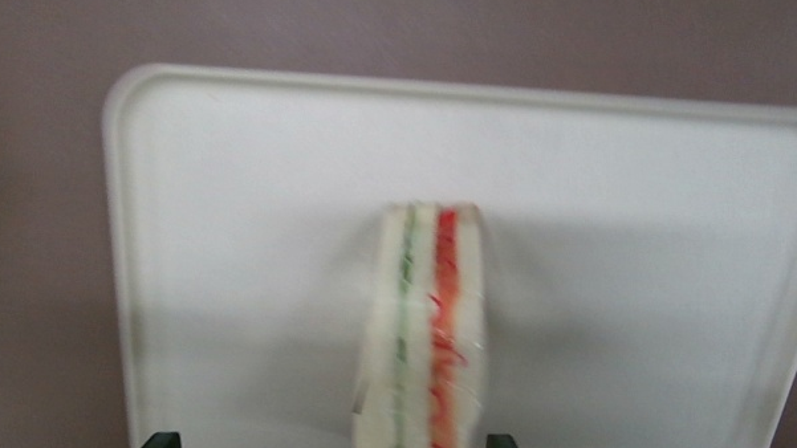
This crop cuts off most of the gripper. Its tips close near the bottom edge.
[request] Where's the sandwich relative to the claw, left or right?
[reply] right
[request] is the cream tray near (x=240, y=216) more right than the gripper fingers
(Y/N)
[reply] N
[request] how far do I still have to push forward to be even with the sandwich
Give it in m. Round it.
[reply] about 0.06 metres
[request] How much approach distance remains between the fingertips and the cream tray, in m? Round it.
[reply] about 0.13 metres
